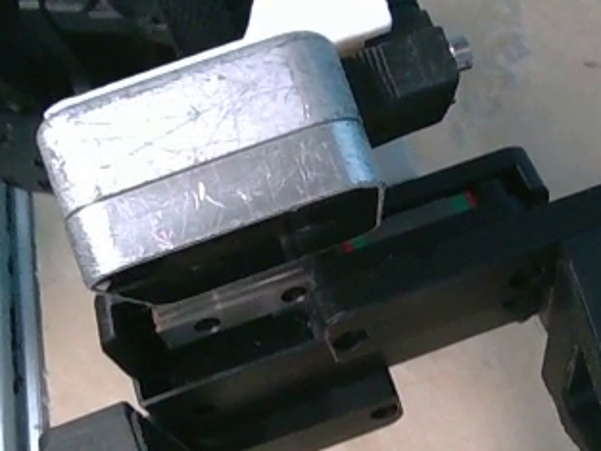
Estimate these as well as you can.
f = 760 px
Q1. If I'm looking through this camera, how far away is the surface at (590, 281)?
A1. The surface at (590, 281) appears at a camera distance of 134 mm.

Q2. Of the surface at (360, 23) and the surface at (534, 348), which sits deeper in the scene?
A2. Between the surface at (360, 23) and the surface at (534, 348), the object deeper in the scene is the surface at (534, 348).

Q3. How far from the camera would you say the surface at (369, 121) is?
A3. Looking through the camera, the surface at (369, 121) is about 112 mm away.

